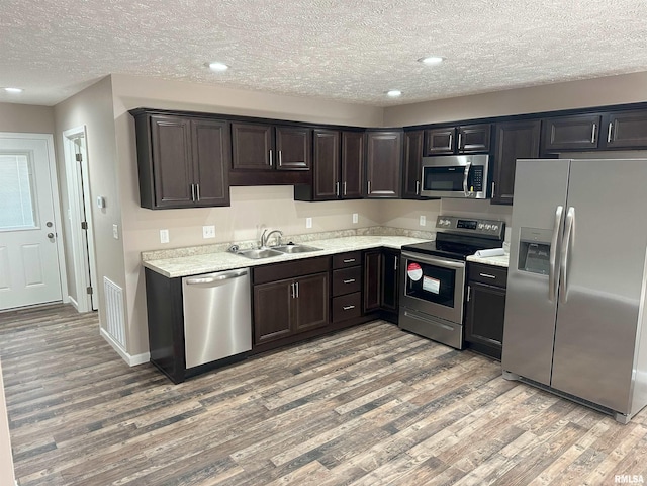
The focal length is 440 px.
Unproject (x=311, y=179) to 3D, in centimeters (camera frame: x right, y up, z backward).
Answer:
(-12, 67, -468)

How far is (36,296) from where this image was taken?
5699 mm

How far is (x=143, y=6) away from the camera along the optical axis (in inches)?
83.5

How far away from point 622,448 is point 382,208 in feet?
12.1

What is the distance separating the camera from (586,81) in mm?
3812

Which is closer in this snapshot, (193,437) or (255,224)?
(193,437)

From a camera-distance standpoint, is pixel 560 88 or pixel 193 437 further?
pixel 560 88

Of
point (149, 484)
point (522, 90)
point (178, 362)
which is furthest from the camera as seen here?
point (522, 90)

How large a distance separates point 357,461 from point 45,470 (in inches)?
72.2

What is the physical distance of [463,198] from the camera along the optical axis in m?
4.60

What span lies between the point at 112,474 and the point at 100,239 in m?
2.52

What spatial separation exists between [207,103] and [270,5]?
7.22ft

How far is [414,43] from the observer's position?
273cm

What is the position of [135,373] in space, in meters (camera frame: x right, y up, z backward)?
(-1.65, -1.14, -3.85)

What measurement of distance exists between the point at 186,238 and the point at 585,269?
336cm

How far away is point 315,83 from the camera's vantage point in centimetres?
403

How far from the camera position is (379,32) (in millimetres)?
2531

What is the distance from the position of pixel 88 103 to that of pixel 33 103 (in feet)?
5.14

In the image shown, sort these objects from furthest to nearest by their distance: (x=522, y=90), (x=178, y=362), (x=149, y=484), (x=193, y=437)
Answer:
(x=522, y=90), (x=178, y=362), (x=193, y=437), (x=149, y=484)

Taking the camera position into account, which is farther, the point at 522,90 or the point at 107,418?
the point at 522,90

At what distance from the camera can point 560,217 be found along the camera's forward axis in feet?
10.6

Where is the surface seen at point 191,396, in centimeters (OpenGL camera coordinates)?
(-104, -120, -344)

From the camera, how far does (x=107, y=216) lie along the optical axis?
13.5 feet
